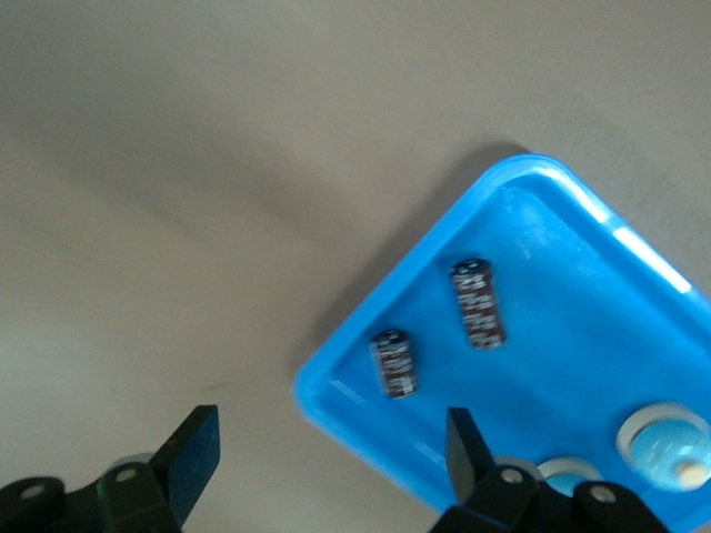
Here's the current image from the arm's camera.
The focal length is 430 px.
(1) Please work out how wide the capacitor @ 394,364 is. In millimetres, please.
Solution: about 28 mm
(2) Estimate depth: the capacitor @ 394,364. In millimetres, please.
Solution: about 324 mm
